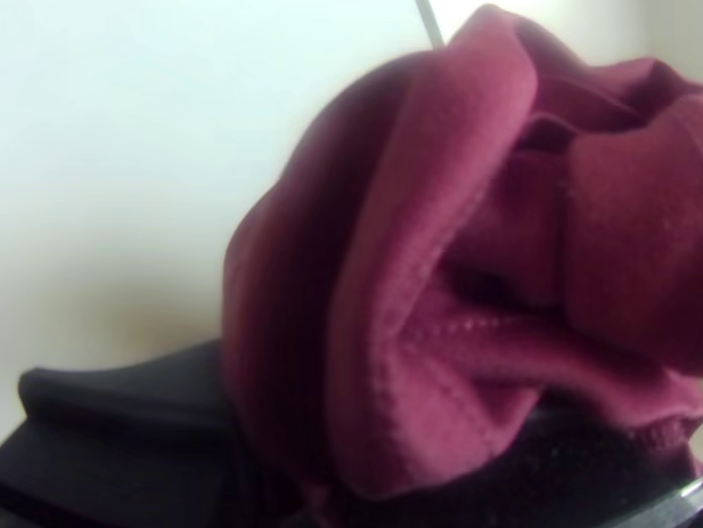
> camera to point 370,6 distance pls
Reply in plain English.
Point 370,6 sits 15.3 in from the camera.
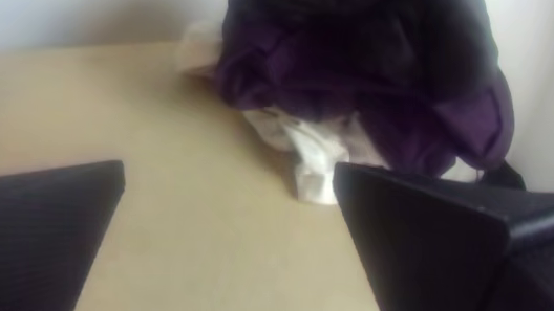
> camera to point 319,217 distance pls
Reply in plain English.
Point 319,217 sits 11.4 in from the camera.
